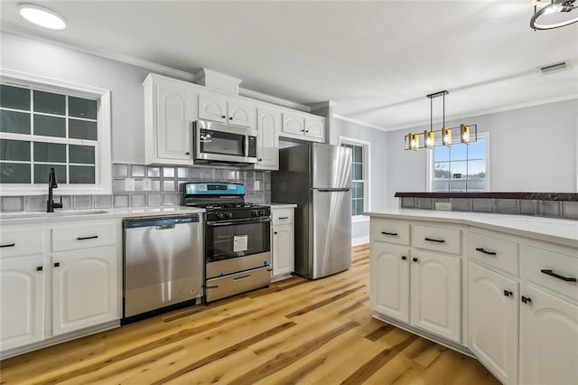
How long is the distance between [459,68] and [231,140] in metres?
2.70

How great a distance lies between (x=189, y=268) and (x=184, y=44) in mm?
2098

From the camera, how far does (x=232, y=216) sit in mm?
2877

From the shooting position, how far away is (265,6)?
2.06 metres

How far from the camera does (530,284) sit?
4.32 feet

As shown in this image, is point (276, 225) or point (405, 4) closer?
point (405, 4)

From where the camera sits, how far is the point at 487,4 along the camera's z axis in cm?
202

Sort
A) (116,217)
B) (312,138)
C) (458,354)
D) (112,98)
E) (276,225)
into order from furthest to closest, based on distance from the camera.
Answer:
1. (312,138)
2. (276,225)
3. (112,98)
4. (116,217)
5. (458,354)

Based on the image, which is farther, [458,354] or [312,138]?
[312,138]

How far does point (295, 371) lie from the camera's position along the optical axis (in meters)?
1.73

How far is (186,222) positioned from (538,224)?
2.56 meters

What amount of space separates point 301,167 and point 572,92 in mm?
3996

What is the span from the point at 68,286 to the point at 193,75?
95.6 inches

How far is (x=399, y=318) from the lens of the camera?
7.11 feet

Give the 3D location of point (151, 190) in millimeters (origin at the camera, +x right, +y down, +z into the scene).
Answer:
(-1475, -24, 2971)

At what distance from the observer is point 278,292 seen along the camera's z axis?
10.1 feet

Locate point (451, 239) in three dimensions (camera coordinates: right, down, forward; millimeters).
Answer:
(1096, 321, 1876)

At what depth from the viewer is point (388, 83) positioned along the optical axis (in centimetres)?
362

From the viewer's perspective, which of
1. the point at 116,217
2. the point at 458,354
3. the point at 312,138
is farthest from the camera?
the point at 312,138

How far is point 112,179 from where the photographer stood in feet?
8.96

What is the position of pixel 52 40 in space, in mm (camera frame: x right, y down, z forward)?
(-2094, -1349, 2459)

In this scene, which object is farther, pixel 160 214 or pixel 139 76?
pixel 139 76

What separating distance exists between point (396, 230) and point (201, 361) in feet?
5.50
